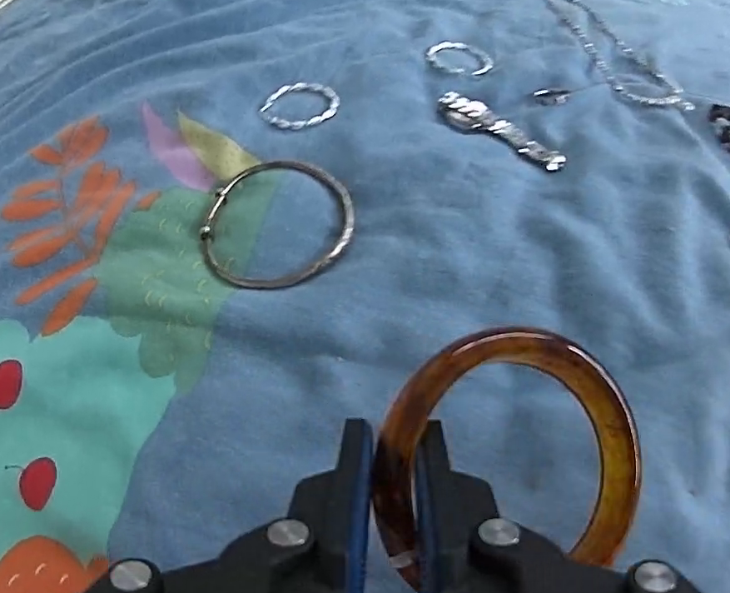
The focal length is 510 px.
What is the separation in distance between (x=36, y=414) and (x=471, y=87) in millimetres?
274

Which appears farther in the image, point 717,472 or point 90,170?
point 90,170

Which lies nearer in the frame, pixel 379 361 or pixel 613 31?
pixel 379 361

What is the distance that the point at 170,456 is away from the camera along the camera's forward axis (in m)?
0.165

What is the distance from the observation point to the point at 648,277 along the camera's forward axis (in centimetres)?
19.6

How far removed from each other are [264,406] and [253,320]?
0.121ft

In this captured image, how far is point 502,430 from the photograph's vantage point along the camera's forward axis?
0.552 feet

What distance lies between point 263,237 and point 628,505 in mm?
175

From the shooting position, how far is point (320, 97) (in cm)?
26.8

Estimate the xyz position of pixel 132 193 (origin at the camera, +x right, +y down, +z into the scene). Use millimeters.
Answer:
(-118, -52, 237)

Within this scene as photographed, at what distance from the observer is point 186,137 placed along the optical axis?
0.838 feet

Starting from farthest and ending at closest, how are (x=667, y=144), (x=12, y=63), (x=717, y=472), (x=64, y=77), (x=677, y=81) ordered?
(x=12, y=63) > (x=64, y=77) > (x=677, y=81) > (x=667, y=144) > (x=717, y=472)

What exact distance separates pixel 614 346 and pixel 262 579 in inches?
6.45

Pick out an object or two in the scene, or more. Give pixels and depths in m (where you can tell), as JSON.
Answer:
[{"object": "blue bedspread", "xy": [484, 256], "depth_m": 0.207}, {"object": "large silver bangle", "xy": [277, 234]}, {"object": "smaller silver bracelet", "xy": [457, 58]}, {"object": "chain necklace", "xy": [617, 52]}, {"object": "twisted silver bracelet", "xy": [300, 106]}, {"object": "amber bangle", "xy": [601, 406]}]

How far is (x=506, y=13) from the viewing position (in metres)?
0.322

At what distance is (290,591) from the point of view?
0.217ft

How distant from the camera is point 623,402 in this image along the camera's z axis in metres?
0.120

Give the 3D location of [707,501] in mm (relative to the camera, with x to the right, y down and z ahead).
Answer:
(122, 74, 142)
